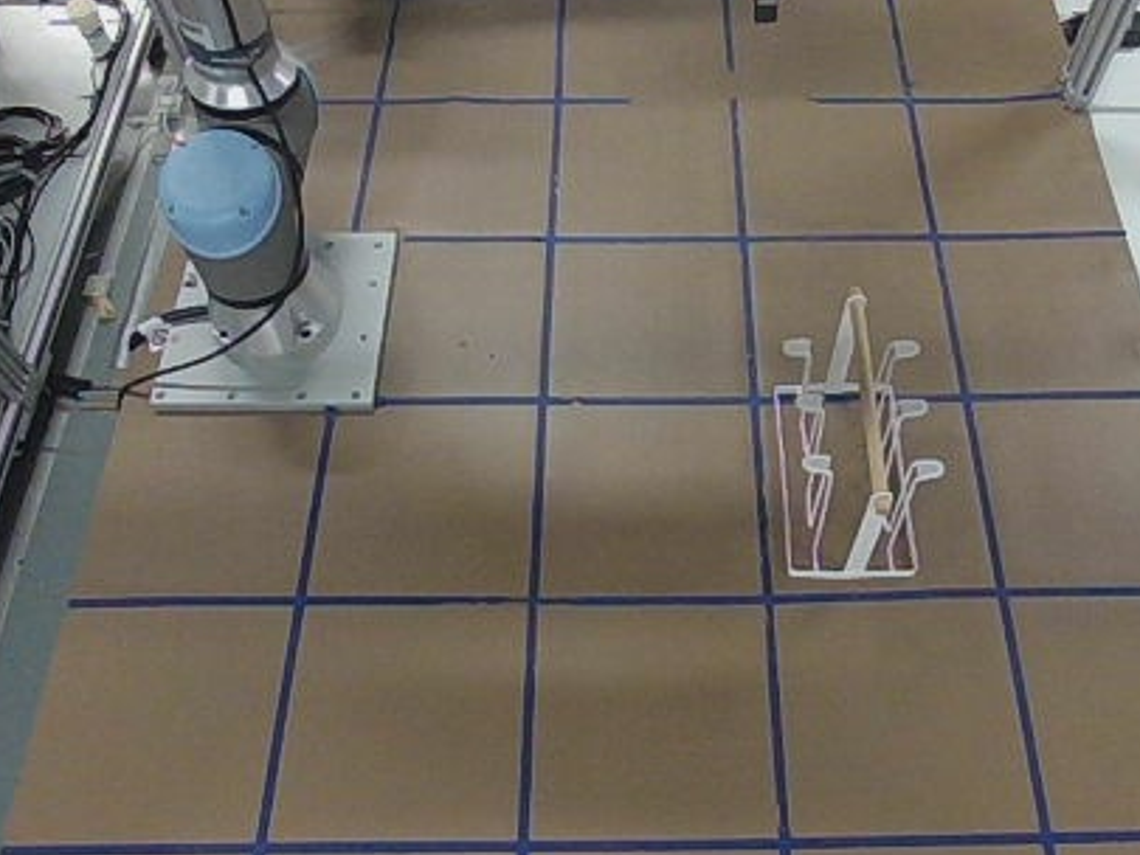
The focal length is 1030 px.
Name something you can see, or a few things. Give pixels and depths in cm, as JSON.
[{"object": "white wire cup rack", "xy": [851, 487], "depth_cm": 112.0}]
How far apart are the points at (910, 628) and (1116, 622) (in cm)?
20.8
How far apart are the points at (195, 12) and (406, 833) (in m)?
0.801
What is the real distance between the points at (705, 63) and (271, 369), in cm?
73.4
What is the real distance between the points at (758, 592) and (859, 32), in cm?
88.2
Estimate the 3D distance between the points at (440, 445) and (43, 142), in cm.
171.3
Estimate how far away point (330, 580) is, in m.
1.076
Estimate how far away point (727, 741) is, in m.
0.993
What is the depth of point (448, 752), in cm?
98.6
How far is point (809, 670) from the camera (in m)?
1.023
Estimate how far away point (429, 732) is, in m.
1.000
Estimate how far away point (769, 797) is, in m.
0.965
